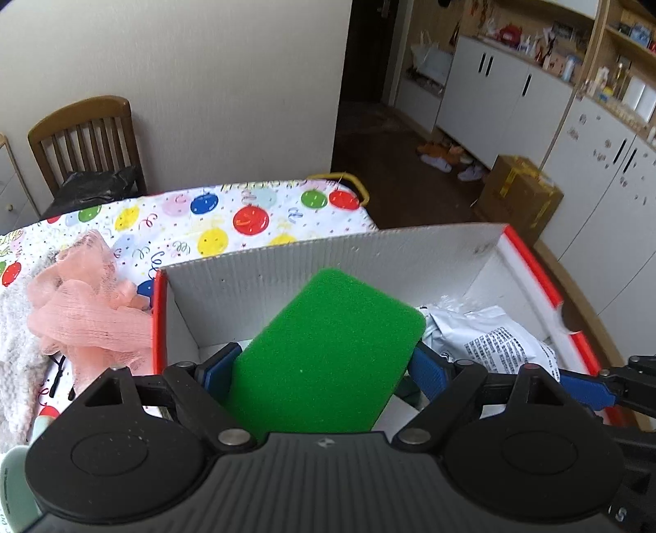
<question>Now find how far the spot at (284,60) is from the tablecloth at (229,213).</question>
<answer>790 mm</answer>
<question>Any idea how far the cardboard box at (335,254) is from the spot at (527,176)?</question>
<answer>1537 mm</answer>
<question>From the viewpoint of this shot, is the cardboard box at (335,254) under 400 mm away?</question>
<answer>Yes</answer>
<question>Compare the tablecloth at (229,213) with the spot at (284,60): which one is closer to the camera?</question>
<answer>The tablecloth at (229,213)</answer>
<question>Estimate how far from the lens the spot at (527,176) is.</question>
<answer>1256 mm</answer>
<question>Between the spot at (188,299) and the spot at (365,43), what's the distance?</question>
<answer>2814 mm</answer>
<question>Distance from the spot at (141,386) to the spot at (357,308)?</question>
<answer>102 mm</answer>
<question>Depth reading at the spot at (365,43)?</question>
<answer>2107 mm</answer>
